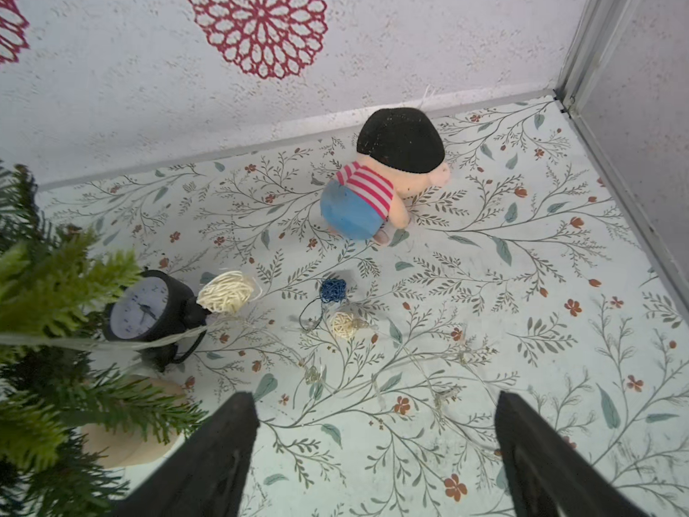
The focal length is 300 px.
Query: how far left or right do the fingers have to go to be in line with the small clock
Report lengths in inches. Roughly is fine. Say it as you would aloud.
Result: Left by eleven inches.
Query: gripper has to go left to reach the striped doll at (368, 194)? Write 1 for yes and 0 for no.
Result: 1
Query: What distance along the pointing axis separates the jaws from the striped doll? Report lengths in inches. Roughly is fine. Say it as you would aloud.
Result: Eleven inches.
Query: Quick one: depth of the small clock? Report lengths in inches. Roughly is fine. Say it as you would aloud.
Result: Fourteen inches.
